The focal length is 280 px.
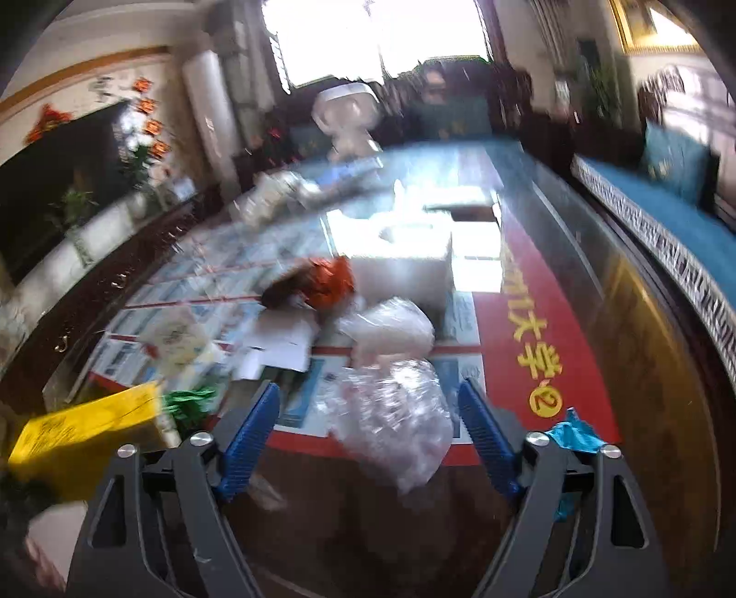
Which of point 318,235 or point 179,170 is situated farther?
point 179,170

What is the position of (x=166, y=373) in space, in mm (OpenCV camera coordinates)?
(-203, 66, 232)

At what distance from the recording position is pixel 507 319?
0.215 m

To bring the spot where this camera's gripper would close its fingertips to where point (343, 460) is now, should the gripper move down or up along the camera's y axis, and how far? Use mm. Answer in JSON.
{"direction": "down", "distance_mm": 55}

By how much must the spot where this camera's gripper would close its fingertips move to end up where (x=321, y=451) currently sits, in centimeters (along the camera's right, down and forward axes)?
(-2.9, 5.4, 3.2)

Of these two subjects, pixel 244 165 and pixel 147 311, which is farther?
pixel 244 165

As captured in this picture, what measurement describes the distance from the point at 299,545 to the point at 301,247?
377 millimetres

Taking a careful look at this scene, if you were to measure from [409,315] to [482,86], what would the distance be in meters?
2.151

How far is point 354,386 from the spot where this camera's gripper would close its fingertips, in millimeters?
7

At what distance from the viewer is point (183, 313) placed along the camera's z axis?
9.66 inches

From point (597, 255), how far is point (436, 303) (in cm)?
23.1

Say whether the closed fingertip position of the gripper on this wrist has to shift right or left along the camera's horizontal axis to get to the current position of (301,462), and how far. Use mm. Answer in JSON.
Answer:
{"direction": "left", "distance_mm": 42}

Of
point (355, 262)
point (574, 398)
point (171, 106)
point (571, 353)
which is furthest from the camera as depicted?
point (171, 106)

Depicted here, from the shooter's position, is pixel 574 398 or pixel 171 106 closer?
pixel 574 398

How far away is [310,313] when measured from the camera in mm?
256

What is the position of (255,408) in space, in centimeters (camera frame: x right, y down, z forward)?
(-3.9, 3.5, 9.0)

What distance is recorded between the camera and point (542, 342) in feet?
0.616

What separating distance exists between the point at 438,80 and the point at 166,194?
2.253 metres

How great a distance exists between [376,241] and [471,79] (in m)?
2.070

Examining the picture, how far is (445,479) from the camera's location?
13.2 centimetres

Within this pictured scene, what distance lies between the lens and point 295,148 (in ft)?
6.465

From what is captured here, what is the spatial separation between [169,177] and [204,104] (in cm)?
73.0

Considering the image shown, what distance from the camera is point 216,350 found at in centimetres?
26.0

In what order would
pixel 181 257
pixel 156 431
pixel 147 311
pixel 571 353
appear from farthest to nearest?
pixel 181 257 → pixel 147 311 → pixel 571 353 → pixel 156 431

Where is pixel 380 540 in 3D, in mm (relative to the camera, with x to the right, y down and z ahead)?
(8, 121, 111)

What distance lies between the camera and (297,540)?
4.53 inches

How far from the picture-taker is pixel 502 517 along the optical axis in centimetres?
10.5
